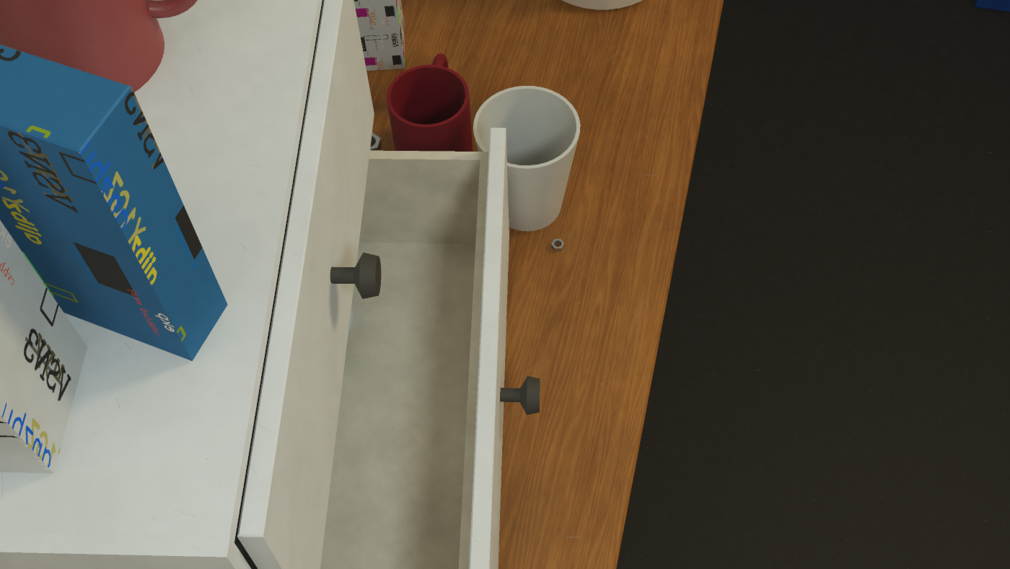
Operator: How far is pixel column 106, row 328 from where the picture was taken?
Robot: 56.2 cm
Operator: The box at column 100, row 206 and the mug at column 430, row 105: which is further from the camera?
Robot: The mug
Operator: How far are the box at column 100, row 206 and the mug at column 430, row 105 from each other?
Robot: 59.1 cm
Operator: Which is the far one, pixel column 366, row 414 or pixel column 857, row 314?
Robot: Pixel column 857, row 314
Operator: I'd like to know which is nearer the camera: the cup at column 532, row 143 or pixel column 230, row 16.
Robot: Pixel column 230, row 16
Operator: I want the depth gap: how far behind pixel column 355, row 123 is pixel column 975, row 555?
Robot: 90.6 cm
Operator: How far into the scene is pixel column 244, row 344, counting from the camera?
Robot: 55.6 cm
